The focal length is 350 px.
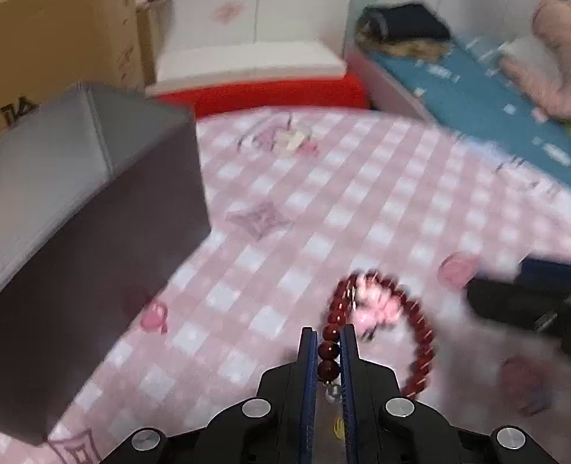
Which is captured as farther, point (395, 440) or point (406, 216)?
point (406, 216)

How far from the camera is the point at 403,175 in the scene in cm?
22.0

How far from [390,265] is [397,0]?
1.51m

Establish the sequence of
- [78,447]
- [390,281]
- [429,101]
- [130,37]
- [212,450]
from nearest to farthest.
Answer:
[212,450]
[78,447]
[390,281]
[130,37]
[429,101]

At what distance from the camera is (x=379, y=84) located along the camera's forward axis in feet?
3.78

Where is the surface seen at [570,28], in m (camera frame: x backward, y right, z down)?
(-0.854, 1.047, -0.818)

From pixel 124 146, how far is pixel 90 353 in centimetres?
8.2

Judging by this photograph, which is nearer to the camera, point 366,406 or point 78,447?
point 366,406

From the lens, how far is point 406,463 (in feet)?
0.20

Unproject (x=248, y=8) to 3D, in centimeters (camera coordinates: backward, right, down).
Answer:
(-118.6, -16.7, -87.1)

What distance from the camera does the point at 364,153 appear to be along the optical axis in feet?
0.77

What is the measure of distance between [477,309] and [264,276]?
0.313 feet

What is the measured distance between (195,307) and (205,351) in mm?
22

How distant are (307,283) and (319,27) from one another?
4.732 ft

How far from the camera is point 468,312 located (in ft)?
0.50

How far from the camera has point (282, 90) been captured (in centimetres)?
111.1

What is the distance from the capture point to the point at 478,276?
117 mm

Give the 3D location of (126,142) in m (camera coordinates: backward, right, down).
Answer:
(-0.121, -0.060, -0.034)

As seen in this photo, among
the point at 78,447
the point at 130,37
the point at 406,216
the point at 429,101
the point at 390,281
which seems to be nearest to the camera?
the point at 78,447

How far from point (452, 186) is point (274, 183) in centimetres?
11.7

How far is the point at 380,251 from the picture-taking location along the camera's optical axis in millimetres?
177

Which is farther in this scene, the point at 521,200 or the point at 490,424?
the point at 521,200

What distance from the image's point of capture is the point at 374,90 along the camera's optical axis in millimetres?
1200
